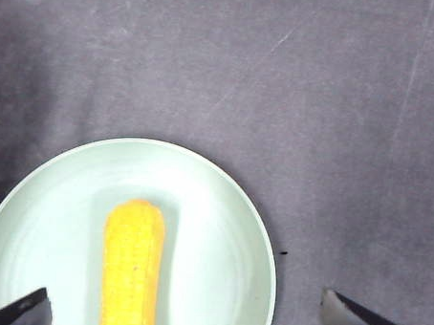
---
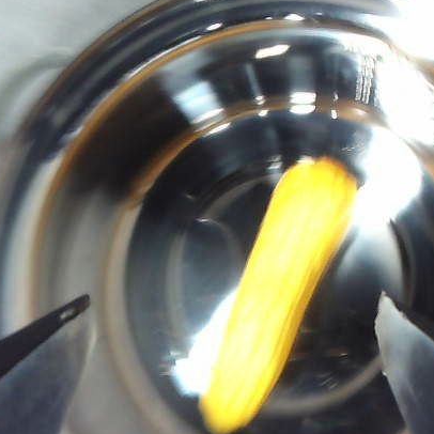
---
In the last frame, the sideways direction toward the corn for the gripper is right.
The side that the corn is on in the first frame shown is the left.
